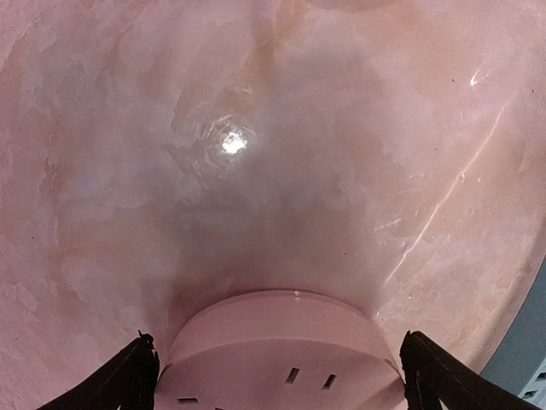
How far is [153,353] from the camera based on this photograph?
9.6 cm

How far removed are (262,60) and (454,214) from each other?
0.09 meters

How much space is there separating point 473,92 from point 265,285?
10.8 centimetres

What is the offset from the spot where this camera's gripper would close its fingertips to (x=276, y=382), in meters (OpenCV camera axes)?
(0.000, 0.003, -0.013)

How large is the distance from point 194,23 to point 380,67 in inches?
2.55

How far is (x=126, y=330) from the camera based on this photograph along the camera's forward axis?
117 mm

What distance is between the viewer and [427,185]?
0.327 ft

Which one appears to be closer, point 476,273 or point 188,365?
point 188,365

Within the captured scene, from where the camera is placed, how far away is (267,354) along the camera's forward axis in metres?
0.08

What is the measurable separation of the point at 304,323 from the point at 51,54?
141 mm

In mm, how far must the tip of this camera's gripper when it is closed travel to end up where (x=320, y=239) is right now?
43

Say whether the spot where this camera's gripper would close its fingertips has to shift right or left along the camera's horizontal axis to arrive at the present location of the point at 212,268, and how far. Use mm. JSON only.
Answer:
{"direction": "left", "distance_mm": 24}

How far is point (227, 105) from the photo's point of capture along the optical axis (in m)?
0.10

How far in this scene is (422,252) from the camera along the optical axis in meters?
0.11

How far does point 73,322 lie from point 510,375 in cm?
22.1

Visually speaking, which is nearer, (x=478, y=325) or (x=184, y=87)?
(x=184, y=87)

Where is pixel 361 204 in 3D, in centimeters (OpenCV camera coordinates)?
(3.0, 0.0, 10.2)

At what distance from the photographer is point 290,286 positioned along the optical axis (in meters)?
0.11

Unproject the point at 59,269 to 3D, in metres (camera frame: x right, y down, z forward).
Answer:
(-0.098, 0.029, 0.111)

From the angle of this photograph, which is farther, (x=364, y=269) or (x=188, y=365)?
(x=364, y=269)

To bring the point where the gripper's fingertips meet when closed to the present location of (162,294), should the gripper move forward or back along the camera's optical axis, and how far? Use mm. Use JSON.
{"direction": "forward", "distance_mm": 17}

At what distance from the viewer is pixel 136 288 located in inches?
4.39

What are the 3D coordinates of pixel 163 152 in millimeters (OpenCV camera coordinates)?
(-38, -18, 99)

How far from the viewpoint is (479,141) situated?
0.312ft

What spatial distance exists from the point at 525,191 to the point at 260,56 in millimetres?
122
